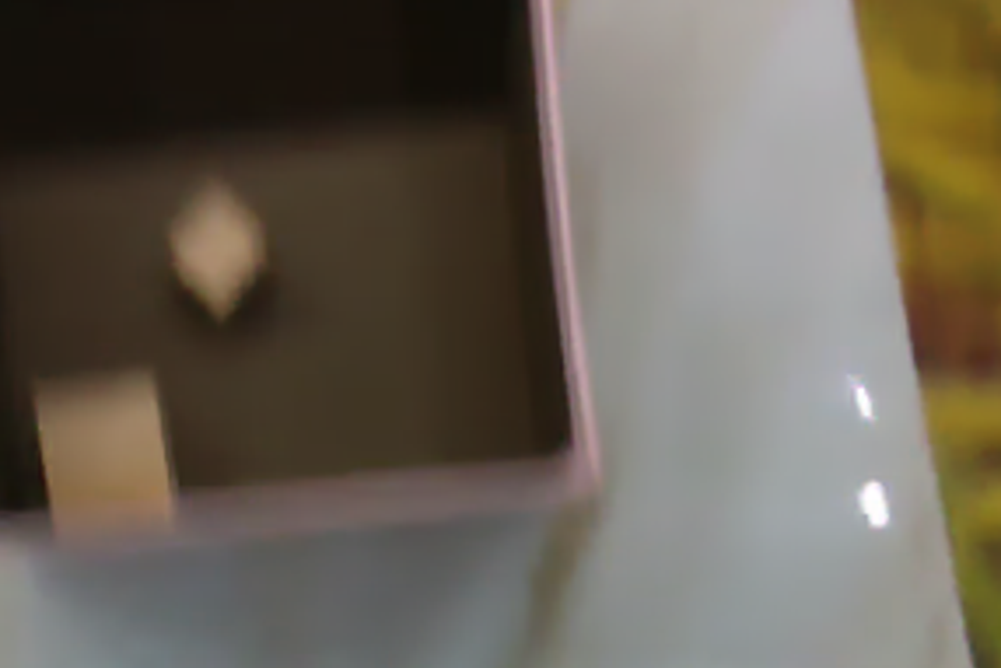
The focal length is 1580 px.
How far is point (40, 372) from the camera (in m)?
0.421
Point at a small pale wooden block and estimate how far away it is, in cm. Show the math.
Location: (106, 470)
Edges: (45, 458), (166, 444)
Apparent size = √((166 − 45)² + (458 − 444)²) = 122 px
Physical size ≈ 3.0 cm
Distance = focal length × physical size / apparent size = 1580 × 3.0 / 122 = 38.9 cm
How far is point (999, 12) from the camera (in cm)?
41.8
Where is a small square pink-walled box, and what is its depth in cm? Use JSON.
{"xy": [257, 33], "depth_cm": 42.3}
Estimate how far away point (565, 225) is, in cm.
35.6
